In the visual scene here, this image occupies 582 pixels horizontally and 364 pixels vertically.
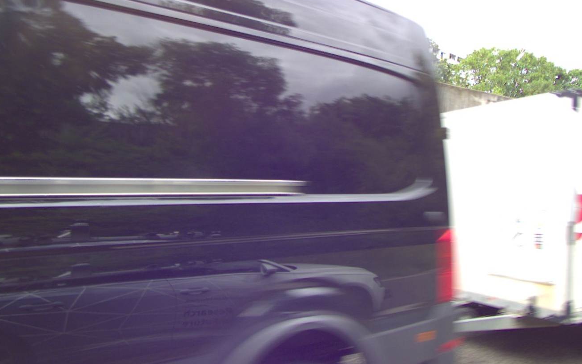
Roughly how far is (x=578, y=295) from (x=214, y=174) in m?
4.09

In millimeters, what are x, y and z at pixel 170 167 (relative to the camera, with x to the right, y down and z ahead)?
(-489, -56, 1768)

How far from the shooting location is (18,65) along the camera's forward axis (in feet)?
4.82

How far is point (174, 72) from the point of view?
1.72m

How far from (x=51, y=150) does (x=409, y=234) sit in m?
1.78

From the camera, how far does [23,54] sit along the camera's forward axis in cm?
144

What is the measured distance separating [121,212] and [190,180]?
1.02 feet

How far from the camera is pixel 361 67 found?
2294 millimetres

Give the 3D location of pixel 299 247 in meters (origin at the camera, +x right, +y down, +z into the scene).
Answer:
(0.04, 0.30, 2.10)

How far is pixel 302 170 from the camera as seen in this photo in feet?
6.59

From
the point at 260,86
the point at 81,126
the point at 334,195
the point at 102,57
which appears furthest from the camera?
the point at 334,195

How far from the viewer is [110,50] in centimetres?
165

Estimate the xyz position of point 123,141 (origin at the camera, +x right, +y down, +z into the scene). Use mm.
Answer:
(-637, -147, 1660)

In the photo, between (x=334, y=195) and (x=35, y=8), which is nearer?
(x=35, y=8)

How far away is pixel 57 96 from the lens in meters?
1.50

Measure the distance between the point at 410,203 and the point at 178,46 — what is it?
54.9 inches

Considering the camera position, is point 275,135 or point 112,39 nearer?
point 112,39

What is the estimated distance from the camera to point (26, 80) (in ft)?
5.06

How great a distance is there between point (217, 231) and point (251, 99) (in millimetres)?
627

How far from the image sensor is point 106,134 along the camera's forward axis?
167 centimetres

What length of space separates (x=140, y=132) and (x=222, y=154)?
0.34 m

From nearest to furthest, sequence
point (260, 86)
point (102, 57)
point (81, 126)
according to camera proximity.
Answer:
point (81, 126), point (102, 57), point (260, 86)

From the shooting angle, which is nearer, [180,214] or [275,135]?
[180,214]
